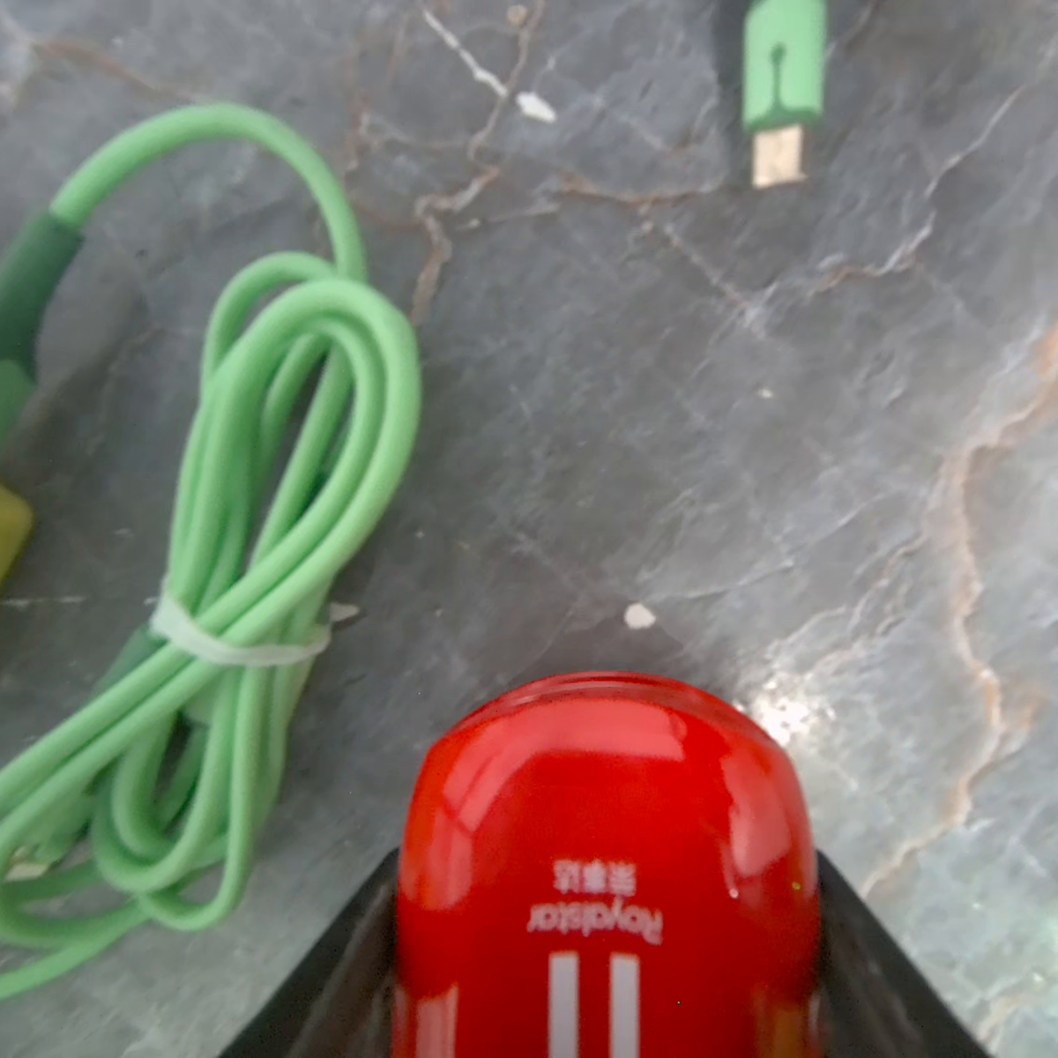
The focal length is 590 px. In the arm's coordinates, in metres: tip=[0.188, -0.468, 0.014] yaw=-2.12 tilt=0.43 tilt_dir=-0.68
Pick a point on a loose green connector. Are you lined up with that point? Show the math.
Loose green connector: pixel (783, 93)
Spot straight below the gripper: (604, 851)
Offset right in the picture: about 0.027 m
Offset up in the picture: about 0.113 m
Picture right, in the arm's axes = (cos(yaw), sin(yaw)) = (cos(-2.12), sin(-2.12)) = (-0.522, -0.853)
Picture up, in the arm's axes = (-sin(yaw), cos(yaw)) = (0.853, -0.522)
Move = offset right * picture right + offset up * picture up = 0.027 * (-0.522, -0.853) + 0.113 * (0.853, -0.522) = (0.082, -0.082) m
Goal = tip + move = (0.188, -0.468) + (0.082, -0.082) = (0.270, -0.550) m
Length of the move = sqrt(0.082^2 + (-0.082)^2) = 0.116 m
Lined up (within 0.02 m)? 0.116 >= 0.02, so no
